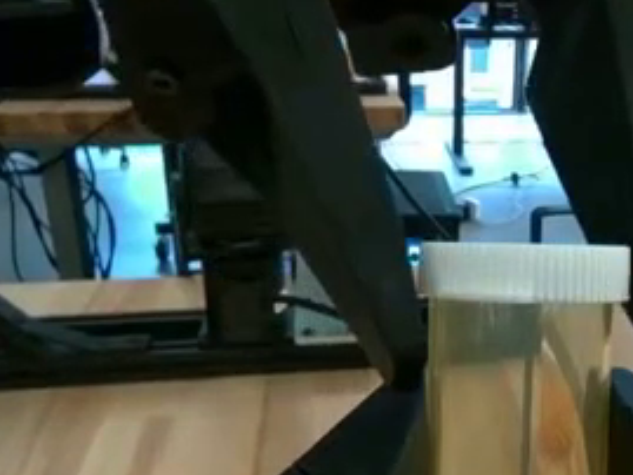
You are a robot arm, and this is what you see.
**What's the front-to-back distance from the point at [382, 257] to the point at [241, 104], relative to the camera?**
The gap is 3.6 centimeters.

**Need to know if the point at [431, 208] is further from the camera than the point at [243, 332]. Reply YES or NO.**
YES

**Depth of the point at [10, 368] from the viewer?**
It's roughly 53.7 centimeters from the lens.

**The point at [8, 208]: less than 100 centimeters from camera? Reply YES or NO.**
NO

**Would the point at [38, 438] be more than 20 centimeters from the camera in this shot? Reply YES or NO.**
YES

